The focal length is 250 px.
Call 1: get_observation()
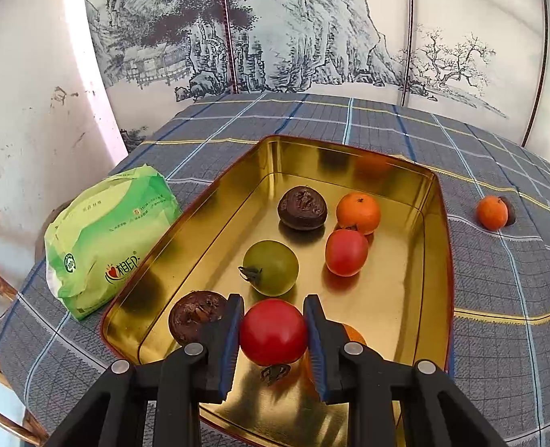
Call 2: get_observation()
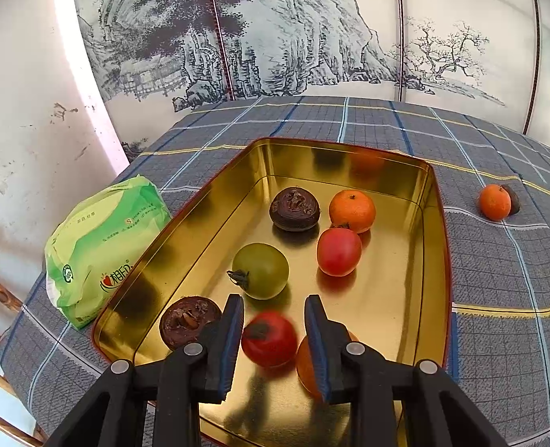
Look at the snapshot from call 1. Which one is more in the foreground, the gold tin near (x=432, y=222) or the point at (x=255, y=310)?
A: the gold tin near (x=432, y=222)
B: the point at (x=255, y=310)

B

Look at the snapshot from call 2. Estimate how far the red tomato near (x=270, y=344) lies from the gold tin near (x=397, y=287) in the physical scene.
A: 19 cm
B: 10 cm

B

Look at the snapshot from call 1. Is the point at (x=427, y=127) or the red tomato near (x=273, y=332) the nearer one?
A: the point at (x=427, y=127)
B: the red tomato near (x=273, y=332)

B

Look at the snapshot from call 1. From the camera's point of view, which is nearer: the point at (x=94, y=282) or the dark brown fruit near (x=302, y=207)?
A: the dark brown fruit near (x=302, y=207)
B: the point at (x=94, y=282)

B

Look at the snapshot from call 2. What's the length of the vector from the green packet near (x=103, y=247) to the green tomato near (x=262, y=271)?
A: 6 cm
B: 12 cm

B

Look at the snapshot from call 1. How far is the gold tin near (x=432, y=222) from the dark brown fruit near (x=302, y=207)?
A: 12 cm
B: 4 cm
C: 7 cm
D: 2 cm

A

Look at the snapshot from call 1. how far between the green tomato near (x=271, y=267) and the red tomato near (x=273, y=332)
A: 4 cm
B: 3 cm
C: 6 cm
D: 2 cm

C

